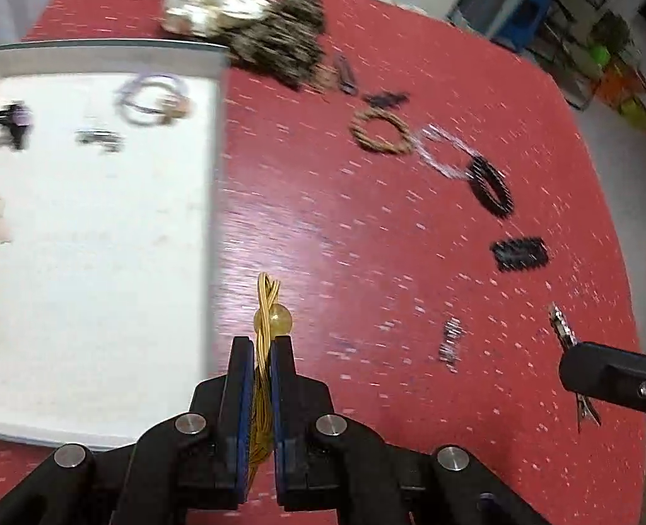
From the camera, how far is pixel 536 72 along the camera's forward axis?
0.54 meters

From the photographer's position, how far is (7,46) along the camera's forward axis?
20.8cm

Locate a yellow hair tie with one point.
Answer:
(269, 306)

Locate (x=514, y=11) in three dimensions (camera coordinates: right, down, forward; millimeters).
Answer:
(1031, -1227, 1504)

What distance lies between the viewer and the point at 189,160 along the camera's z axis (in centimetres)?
26.3

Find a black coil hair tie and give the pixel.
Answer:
[489, 186]

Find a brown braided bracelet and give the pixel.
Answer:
(382, 132)

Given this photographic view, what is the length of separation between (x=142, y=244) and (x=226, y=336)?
81 mm

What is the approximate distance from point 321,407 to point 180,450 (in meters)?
0.04

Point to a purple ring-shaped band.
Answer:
[152,101]

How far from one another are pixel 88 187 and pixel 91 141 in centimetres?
4.1

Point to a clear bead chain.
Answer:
(442, 148)

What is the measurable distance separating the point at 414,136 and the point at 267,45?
16.0cm

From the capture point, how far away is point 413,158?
34.2cm

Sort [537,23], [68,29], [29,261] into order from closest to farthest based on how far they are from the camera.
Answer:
[29,261]
[68,29]
[537,23]

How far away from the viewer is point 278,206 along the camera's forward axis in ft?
0.91

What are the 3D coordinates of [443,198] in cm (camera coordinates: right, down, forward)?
(10.9, -5.6, 33.7)

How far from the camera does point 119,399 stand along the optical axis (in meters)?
0.20

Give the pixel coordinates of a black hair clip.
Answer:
(519, 253)

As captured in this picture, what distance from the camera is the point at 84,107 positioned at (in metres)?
0.25

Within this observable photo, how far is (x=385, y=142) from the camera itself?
0.34m

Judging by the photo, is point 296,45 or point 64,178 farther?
point 296,45

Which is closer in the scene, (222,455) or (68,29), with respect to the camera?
(222,455)
